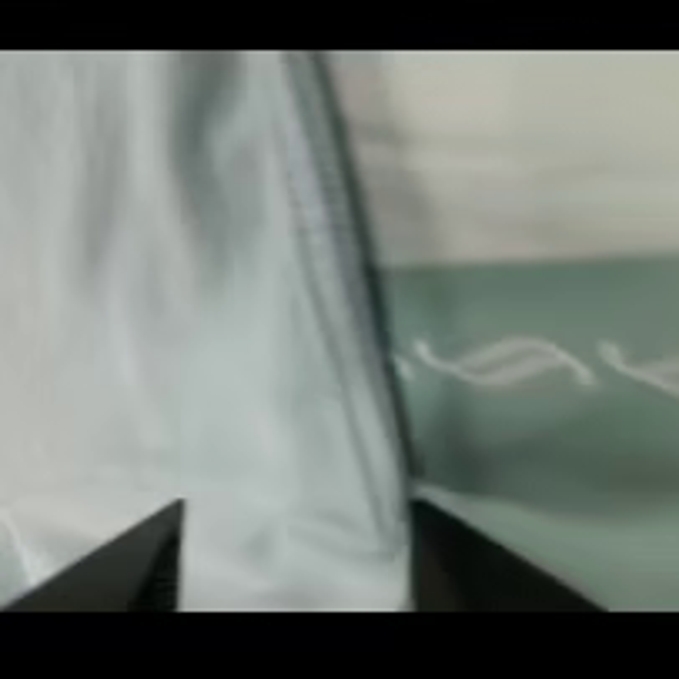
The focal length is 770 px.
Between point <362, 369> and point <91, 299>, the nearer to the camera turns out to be point <362, 369>.
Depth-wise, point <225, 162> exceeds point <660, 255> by 4 cm.
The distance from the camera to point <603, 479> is 14 cm.
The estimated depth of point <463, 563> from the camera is 16 cm.
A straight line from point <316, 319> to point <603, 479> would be 6 cm long.
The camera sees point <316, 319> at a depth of 16 cm.
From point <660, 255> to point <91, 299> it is 14 cm.
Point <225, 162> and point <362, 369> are 5 cm apart.
